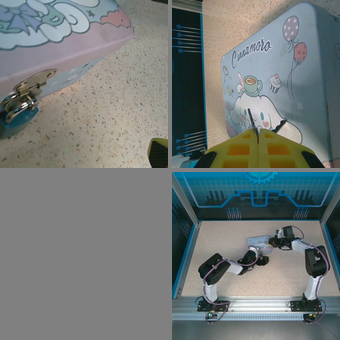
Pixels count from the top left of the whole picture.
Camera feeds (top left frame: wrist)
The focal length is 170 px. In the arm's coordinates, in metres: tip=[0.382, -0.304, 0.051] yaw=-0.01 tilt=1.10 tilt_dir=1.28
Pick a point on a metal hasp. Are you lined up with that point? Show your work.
Metal hasp: pixel (32, 83)
Going straight down, the gripper lands at: (43, 155)
Gap right in the picture ~ -0.030 m
Gap up in the picture ~ 0.021 m
Picture right, in the arm's axes = (cos(yaw), sin(yaw)) = (cos(-0.01), sin(-0.01)) = (1.000, -0.010)
Picture up, in the arm's axes = (-sin(yaw), cos(yaw)) = (0.010, 1.000)
Move = gap right * picture right + gap up * picture up = -0.030 * (1.000, -0.010) + 0.021 * (0.010, 1.000) = (-0.030, 0.021) m
Target = tip + move = (0.382, -0.304) + (-0.030, 0.021) = (0.352, -0.283) m
Length of the move = sqrt((-0.030)**2 + 0.021**2) = 0.037 m
Lined up (within 0.02 m)? 0.037 >= 0.02, so no
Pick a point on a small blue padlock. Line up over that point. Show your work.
Small blue padlock: pixel (16, 121)
Going straight down, the gripper lands at: (43, 155)
Gap right in the picture ~ -0.028 m
Gap up in the picture ~ 0.013 m
Picture right, in the arm's axes = (cos(yaw), sin(yaw)) = (cos(-0.01), sin(-0.01)) = (1.000, -0.010)
Picture up, in the arm's axes = (-sin(yaw), cos(yaw)) = (0.010, 1.000)
Move = gap right * picture right + gap up * picture up = -0.028 * (1.000, -0.010) + 0.013 * (0.010, 1.000) = (-0.028, 0.013) m
Target = tip + move = (0.382, -0.304) + (-0.028, 0.013) = (0.354, -0.291) m
Length of the move = sqrt((-0.028)**2 + 0.013**2) = 0.031 m
Lined up before moving (within 0.02 m)? 0.031 >= 0.02, so no
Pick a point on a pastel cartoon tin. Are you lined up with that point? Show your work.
Pastel cartoon tin: pixel (56, 56)
Going straight down, the gripper lands at: (43, 155)
Gap right in the picture ~ -0.025 m, after correcting for the viewing angle (in raw pixels, the point is right of the landing spot)
Gap up in the picture ~ 0.028 m
Picture right, in the arm's axes = (cos(yaw), sin(yaw)) = (cos(-0.01), sin(-0.01)) = (1.000, -0.010)
Picture up, in the arm's axes = (-sin(yaw), cos(yaw)) = (0.010, 1.000)
Move = gap right * picture right + gap up * picture up = -0.025 * (1.000, -0.010) + 0.028 * (0.010, 1.000) = (-0.025, 0.028) m
Target = tip + move = (0.382, -0.304) + (-0.025, 0.028) = (0.357, -0.276) m
Length of the move = sqrt((-0.025)**2 + 0.028**2) = 0.038 m
Lined up (within 0.02 m)? 0.038 >= 0.02, so no
